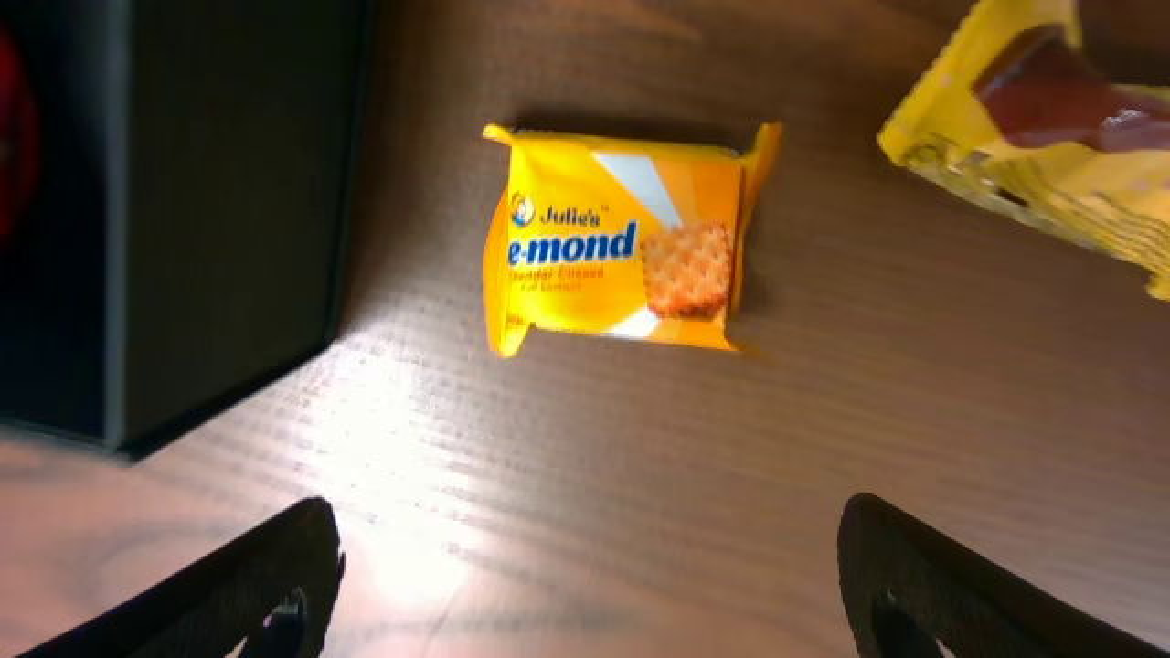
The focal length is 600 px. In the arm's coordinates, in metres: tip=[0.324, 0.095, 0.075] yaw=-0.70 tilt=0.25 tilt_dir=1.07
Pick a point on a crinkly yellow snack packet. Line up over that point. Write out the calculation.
Crinkly yellow snack packet: pixel (624, 211)
Where the gripper would land: (596, 388)
Gap right in the image ≈ 0.007 m
Gap up in the image ≈ 0.053 m
Image right, in the arm's axes = (cos(yaw), sin(yaw)) = (cos(-0.70), sin(-0.70)) = (0.765, -0.644)
Image up, in the arm's axes = (-sin(yaw), cos(yaw)) = (0.644, 0.765)
Move = gap right · image right + gap up · image up = 0.007 · (0.765, -0.644) + 0.053 · (0.644, 0.765) = (0.039, 0.036) m
Target = tip + move = (0.324, 0.095) + (0.039, 0.036) = (0.363, 0.131) m
Distance to move = √(0.039² + 0.036²) = 0.053 m
Lined up before moving (within 0.02 m)? 0.053 ≥ 0.02, so no
